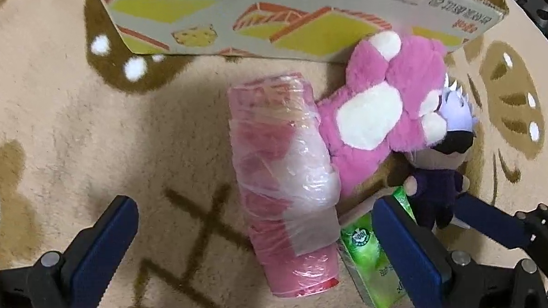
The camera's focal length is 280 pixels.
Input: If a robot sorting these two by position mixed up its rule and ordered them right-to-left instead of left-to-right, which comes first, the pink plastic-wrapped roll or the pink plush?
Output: the pink plush
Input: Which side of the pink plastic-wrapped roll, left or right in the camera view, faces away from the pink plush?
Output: left
